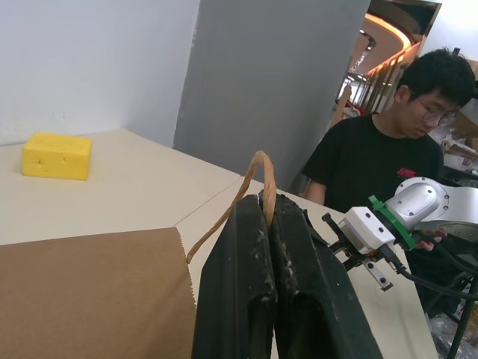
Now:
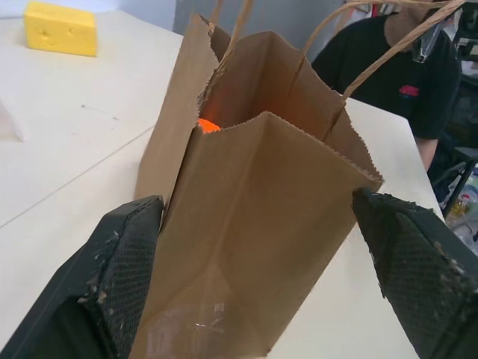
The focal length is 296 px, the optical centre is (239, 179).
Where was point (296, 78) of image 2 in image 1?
hidden
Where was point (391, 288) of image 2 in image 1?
on the gripper
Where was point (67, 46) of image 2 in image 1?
[59, 172]
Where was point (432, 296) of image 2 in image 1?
on the gripper
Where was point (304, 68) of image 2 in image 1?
hidden
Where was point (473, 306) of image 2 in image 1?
on the gripper
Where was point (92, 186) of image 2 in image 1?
hidden
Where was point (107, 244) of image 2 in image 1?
on the gripper
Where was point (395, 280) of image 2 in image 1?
on the gripper
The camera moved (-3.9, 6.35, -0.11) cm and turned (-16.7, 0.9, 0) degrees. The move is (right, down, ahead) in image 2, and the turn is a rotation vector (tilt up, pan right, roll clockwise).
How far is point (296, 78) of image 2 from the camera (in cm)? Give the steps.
Match in image 1: hidden, so can't triangulate
Estimated depth: about 18.8 cm
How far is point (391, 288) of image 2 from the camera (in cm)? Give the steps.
Match in image 1: it moves with the camera, so can't triangulate
Estimated depth: about 7.9 cm
